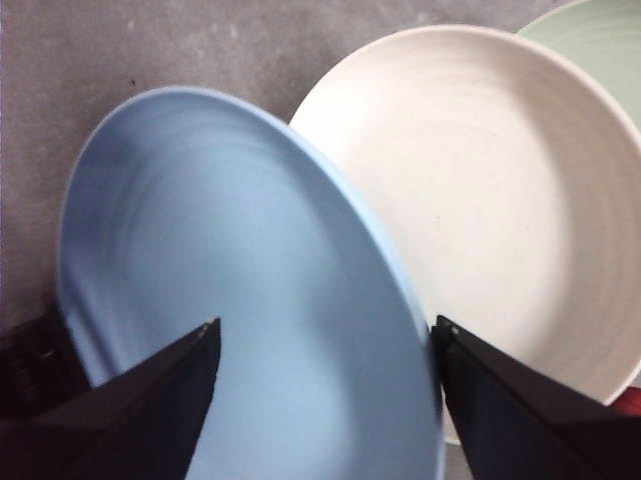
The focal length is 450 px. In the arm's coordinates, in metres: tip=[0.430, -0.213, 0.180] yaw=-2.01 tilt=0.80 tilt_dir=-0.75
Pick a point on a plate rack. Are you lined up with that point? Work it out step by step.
Plate rack: pixel (30, 365)
Going straight down, the gripper lands at: (286, 359)
Error right in the picture ≈ -0.113 m
Error up in the picture ≈ 0.005 m
Picture right, in the arm's axes = (cos(yaw), sin(yaw)) = (cos(-2.01), sin(-2.01)) = (-0.425, -0.905)
Picture up, in the arm's axes = (-sin(yaw), cos(yaw)) = (0.905, -0.425)
Move = error right × picture right + error up × picture up = -0.113 × (-0.425, -0.905) + 0.005 × (0.905, -0.425) = (0.053, 0.100) m
Goal = tip + move = (0.430, -0.213) + (0.053, 0.100) = (0.483, -0.113) m
Distance to move = √(0.053² + 0.100²) = 0.113 m
Lined up (within 0.02 m)? 0.113 ≥ 0.02, so no
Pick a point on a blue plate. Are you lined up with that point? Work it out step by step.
Blue plate: pixel (251, 301)
Going straight down, the gripper lands at: (286, 359)
Error right in the picture ≈ -0.016 m
Error up in the picture ≈ 0.024 m
Picture right, in the arm's axes = (cos(yaw), sin(yaw)) = (cos(-2.01), sin(-2.01)) = (-0.425, -0.905)
Picture up, in the arm's axes = (-sin(yaw), cos(yaw)) = (0.905, -0.425)
Move = error right × picture right + error up × picture up = -0.016 × (-0.425, -0.905) + 0.024 × (0.905, -0.425) = (0.029, 0.004) m
Goal = tip + move = (0.430, -0.213) + (0.029, 0.004) = (0.459, -0.209) m
Distance to move = √(0.029² + 0.004²) = 0.029 m
Lined up (within 0.02 m)? 0.029 ≥ 0.02, so no
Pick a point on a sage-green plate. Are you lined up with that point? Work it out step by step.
Sage-green plate: pixel (591, 45)
Going straight down, the gripper lands at: (286, 359)
Error right in the picture ≈ 0.190 m
Error up in the picture ≈ 0.203 m
Picture right, in the arm's axes = (cos(yaw), sin(yaw)) = (cos(-2.01), sin(-2.01)) = (-0.425, -0.905)
Picture up, in the arm's axes = (-sin(yaw), cos(yaw)) = (0.905, -0.425)
Move = error right × picture right + error up × picture up = 0.190 × (-0.425, -0.905) + 0.203 × (0.905, -0.425) = (0.103, -0.258) m
Goal = tip + move = (0.430, -0.213) + (0.103, -0.258) = (0.533, -0.471) m
Distance to move = √(0.103² + (-0.258)²) = 0.278 m
Lined up (within 0.02 m)? 0.278 ≥ 0.02, so no
